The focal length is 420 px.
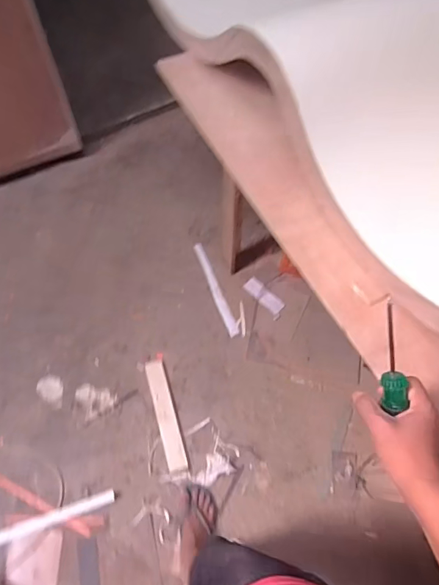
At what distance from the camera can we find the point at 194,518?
1271 millimetres

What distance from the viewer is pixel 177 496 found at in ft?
4.31

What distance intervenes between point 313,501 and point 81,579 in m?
0.72

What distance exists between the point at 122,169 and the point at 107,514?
145.9 centimetres

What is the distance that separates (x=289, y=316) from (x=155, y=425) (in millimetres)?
643

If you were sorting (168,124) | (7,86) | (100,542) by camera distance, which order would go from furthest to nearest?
1. (168,124)
2. (7,86)
3. (100,542)

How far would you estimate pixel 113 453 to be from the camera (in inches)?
54.64

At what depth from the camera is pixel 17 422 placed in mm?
1446

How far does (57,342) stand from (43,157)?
870 millimetres

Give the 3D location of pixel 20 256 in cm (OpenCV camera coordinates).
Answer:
(-83.2, -14.9, 176.2)

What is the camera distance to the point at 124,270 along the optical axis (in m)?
1.75

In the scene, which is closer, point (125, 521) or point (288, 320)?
point (125, 521)

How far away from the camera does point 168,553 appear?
1.25m

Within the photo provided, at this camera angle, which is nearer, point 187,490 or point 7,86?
point 187,490

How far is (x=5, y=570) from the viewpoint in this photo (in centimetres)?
121.7

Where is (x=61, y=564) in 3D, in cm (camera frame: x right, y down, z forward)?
(-46.0, 79.1, 123.0)

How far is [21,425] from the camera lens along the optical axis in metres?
1.45

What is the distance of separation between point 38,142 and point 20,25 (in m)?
0.46

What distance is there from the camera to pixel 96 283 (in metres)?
1.70

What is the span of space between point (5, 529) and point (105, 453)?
0.35m

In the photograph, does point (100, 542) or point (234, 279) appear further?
point (234, 279)

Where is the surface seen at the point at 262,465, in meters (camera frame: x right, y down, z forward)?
(0.139, 0.562, 1.374)

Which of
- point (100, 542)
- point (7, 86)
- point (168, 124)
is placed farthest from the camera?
point (168, 124)
